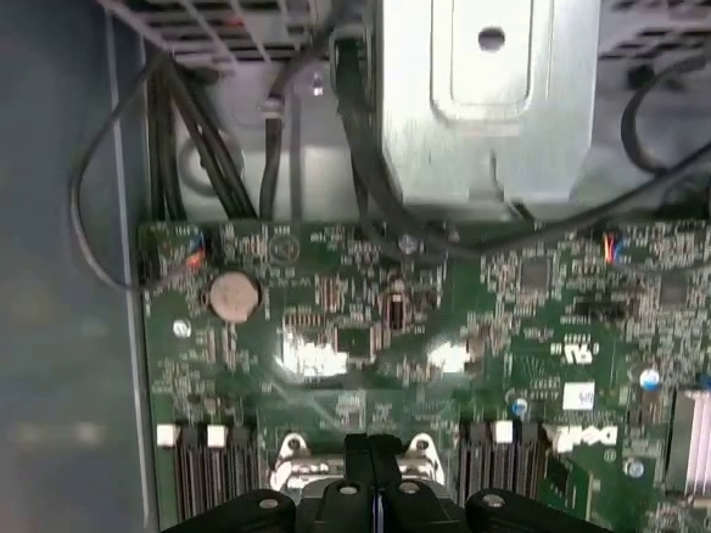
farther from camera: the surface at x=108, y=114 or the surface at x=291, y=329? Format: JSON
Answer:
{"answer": "surface at x=291, y=329"}
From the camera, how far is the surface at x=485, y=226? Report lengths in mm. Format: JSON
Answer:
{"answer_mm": 197}
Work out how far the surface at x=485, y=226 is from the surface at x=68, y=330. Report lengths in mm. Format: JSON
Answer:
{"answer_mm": 156}
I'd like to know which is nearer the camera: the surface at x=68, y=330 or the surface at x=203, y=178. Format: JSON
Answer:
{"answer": "surface at x=68, y=330"}
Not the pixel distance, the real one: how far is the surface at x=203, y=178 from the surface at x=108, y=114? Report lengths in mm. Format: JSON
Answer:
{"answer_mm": 45}
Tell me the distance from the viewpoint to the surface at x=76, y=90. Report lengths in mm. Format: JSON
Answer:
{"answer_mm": 154}
